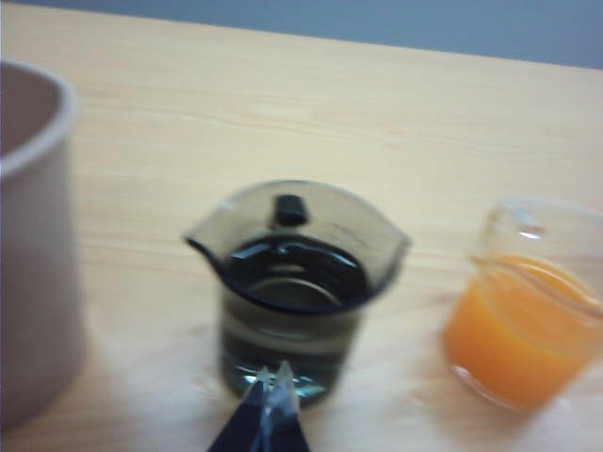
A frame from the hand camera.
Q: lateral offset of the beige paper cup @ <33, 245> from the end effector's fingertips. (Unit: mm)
left: 57
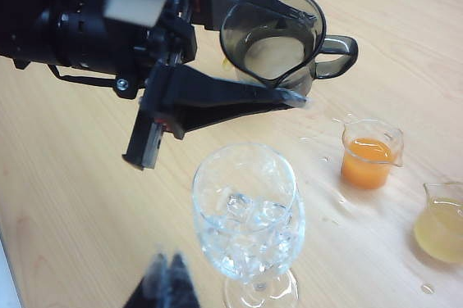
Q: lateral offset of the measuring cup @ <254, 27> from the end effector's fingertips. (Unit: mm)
right: 35
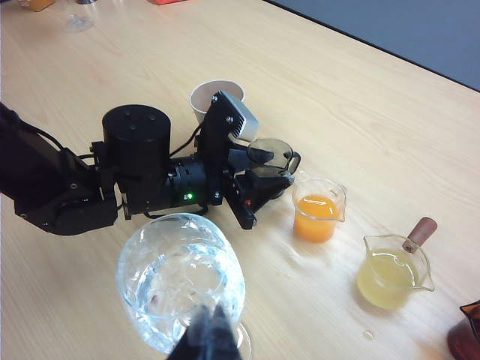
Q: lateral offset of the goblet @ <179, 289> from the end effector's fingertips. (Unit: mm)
left: 33
